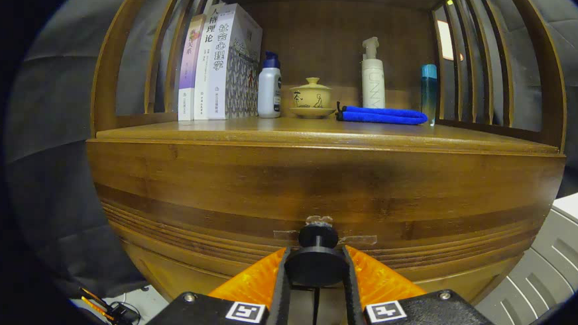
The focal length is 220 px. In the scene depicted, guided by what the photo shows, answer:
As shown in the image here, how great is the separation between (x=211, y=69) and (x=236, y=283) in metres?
0.355

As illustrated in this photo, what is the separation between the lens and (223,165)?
0.153 m

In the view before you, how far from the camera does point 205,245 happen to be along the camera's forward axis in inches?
6.70

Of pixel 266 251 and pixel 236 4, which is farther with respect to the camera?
pixel 236 4

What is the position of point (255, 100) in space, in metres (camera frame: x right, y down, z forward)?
(-0.078, -0.158, 0.470)

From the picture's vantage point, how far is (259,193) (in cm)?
15.3

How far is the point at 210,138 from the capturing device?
0.497 feet

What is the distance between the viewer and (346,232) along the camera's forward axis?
146 millimetres

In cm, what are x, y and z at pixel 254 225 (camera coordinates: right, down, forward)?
(-2.7, 5.5, 15.8)

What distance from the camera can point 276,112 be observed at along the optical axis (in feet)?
1.271

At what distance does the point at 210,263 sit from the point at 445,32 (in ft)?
2.067

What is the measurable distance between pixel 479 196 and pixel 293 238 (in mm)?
152

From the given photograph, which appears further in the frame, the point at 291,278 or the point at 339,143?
the point at 339,143

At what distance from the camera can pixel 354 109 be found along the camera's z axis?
0.322 meters

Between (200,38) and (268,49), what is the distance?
0.194 meters

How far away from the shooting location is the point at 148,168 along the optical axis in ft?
0.538

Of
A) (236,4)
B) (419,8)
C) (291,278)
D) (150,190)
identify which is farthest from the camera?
(419,8)

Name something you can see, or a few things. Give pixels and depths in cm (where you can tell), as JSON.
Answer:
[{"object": "pump bottle", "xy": [372, 74], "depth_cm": 36.1}, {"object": "yellow lidded cup", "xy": [311, 98], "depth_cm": 35.9}, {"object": "drawer", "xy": [316, 197], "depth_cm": 14.4}, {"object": "folded blue cloth", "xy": [382, 115], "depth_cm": 30.0}, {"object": "countertop", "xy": [316, 130]}, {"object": "white bottle", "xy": [269, 85], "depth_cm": 36.1}]
